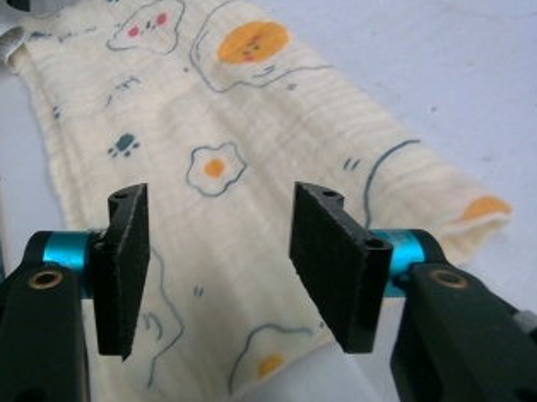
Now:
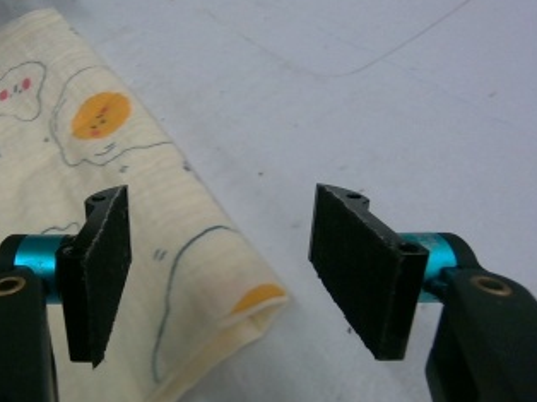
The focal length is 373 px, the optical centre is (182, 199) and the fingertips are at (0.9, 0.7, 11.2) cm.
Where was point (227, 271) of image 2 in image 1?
[439, 181]
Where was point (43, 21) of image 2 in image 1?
out of view
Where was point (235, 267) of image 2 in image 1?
[447, 178]
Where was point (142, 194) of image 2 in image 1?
[319, 109]
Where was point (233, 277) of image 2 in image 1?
[448, 187]
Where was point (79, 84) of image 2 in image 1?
[224, 15]
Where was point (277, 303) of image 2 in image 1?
[501, 219]
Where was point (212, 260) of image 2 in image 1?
[419, 170]
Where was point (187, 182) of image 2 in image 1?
[368, 100]
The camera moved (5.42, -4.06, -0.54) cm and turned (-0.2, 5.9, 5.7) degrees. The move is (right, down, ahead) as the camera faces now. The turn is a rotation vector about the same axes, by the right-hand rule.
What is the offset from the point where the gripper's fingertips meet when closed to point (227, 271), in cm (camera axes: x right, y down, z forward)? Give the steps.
In image 1: (439, 181)
Lens distortion: small
With the camera's turn undone = (439, 181) rotated by (0.2, -5.9, -5.7) degrees = (383, 159)
Shift in x = 383 − 227 = 156 px
Pixels from centre = 383 − 182 = 201 px
Depth = (focal length × move right − pixels from centre × move ahead) / shift = (373 × 5.42 − 201 × (-0.54)) / 156 = (2021.66 − (-108.54)) / 156 = 2130.2 / 156 = 13.7 cm
Right of the camera = (x − centre x) × depth / focal length = (227 − 182) × 13.7 / 373 = 1.7 cm
Down from the camera = (y − centre y) × depth / focal length = (271 − 199) × 13.7 / 373 = 2.6 cm
From the fingertips = (right, down, depth) − fingertips = (1.7, 2.6, 13.7) − (0.9, 0.7, 11.2) = (0.8, 1.9, 2.5) cm
Between the fingers? no
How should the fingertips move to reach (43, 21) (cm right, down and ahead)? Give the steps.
In image 1: out of view, so can't triangulate
Depth ≈ 28.6 cm
Right of the camera ≈ -10.7 cm
Down from the camera ≈ -13.8 cm
From the fingertips = (right, down, depth) − fingertips = (-10.7, -13.8, 28.6) − (0.9, 0.7, 11.2) = (-11.6, -14.5, 17.4) cm
Between the fingers? no
